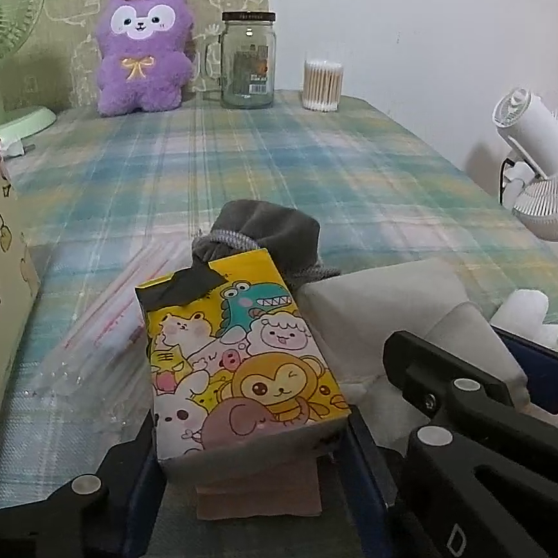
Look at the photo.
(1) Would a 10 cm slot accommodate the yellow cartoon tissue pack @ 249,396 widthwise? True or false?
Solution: true
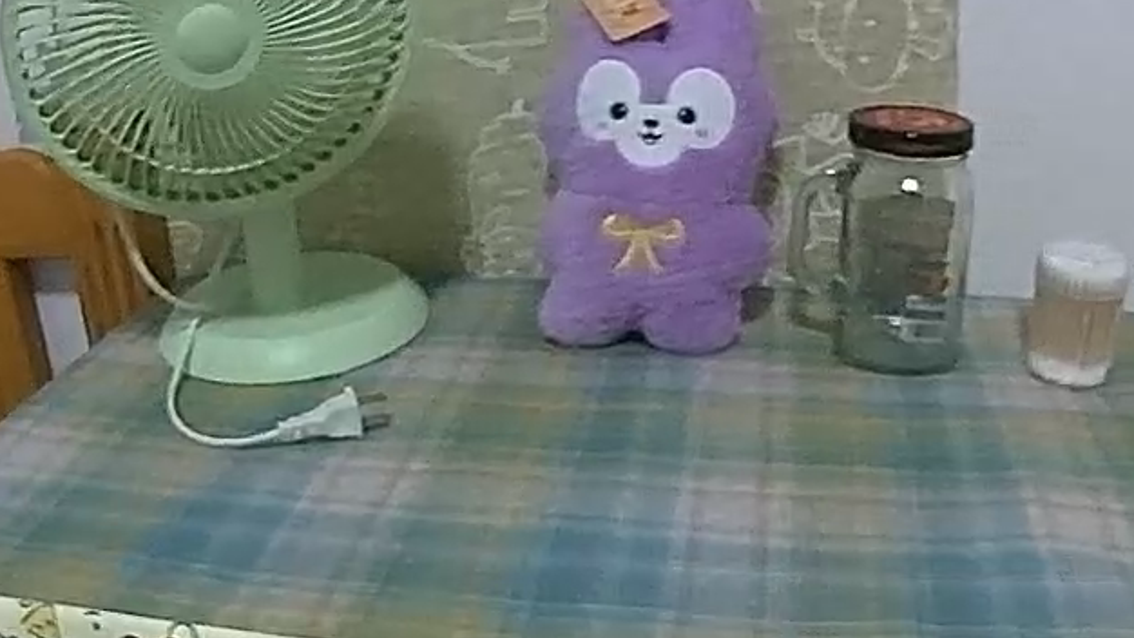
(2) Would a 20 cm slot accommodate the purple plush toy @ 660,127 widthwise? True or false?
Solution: true
